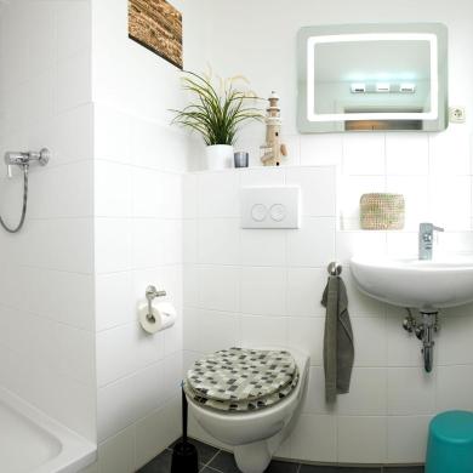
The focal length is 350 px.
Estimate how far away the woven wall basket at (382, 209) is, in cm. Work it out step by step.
Opposite edges: (359, 211), (405, 211)
Actual span ≈ 19.0 cm
Span in the image = 405 − 359 = 46 px
Depth = focal length × actual span / span in the image = 350 × 19.0 / 46 = 144.6 cm
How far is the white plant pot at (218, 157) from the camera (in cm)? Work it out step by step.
Opposite edges: (205, 156), (234, 156)
Actual span ≈ 12.3 cm
Span in the image = 234 − 205 = 29 px
Depth = focal length × actual span / span in the image = 350 × 12.3 / 29 = 148.4 cm
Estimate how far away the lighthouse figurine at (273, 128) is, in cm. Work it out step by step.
Opposite edges: (274, 92), (271, 166)
Actual span ≈ 32.8 cm
Span in the image = √((274 − 271)² + (166 − 92)²) = 74 px
Depth = focal length × actual span / span in the image = 350 × 32.8 / 74 = 155.1 cm
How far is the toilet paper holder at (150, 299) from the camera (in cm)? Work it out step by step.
Opposite edges: (163, 289), (149, 322)
Actual span ≈ 13.4 cm
Span in the image = √((163 − 149)² + (322 − 289)²) = 36 px
Depth = focal length × actual span / span in the image = 350 × 13.4 / 36 = 130.3 cm
